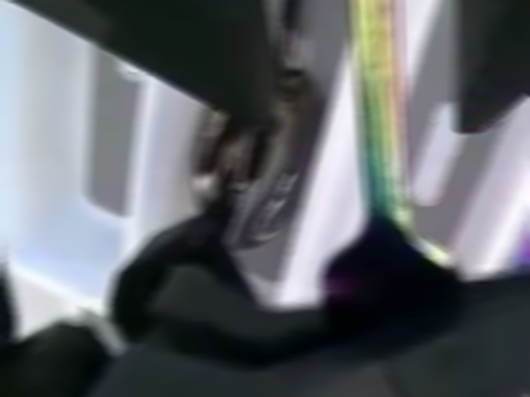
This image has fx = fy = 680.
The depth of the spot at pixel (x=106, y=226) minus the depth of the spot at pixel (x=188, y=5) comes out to 24 centimeters.
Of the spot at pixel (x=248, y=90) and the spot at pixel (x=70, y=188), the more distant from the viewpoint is the spot at pixel (x=70, y=188).
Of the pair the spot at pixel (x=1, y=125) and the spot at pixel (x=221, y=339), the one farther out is the spot at pixel (x=1, y=125).
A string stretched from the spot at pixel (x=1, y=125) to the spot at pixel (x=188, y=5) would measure 23 centimeters.
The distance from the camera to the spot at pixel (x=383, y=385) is 10 centimeters.
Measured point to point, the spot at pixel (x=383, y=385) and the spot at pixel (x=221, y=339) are 4 centimeters apart.
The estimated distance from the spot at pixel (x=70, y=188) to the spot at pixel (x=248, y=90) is 23 centimeters.
